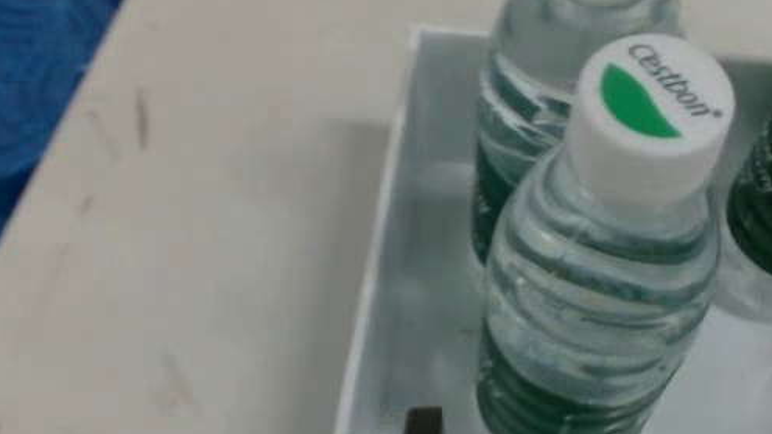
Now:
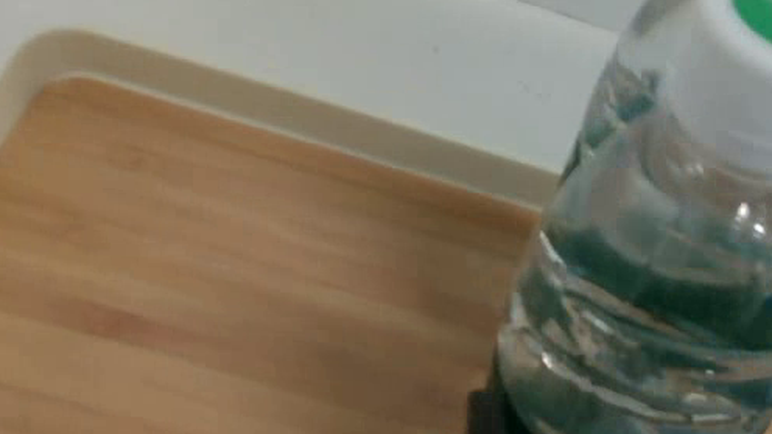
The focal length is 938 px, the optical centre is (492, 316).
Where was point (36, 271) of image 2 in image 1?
out of view
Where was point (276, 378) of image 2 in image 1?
out of view
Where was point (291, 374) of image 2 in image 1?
out of view
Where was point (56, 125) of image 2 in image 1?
out of view
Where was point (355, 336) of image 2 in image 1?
out of view
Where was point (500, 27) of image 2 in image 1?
out of view
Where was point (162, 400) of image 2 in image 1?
out of view
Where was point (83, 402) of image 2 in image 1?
out of view
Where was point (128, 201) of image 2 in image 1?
out of view
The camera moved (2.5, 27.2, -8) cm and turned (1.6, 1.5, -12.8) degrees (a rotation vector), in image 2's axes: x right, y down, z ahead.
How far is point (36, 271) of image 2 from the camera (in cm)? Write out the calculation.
Match in image 1: out of view, so can't triangulate
Depth by eye ≈ 29.7 cm
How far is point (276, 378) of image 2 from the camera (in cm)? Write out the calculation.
Match in image 1: out of view, so can't triangulate
Depth by eye ≈ 29.4 cm
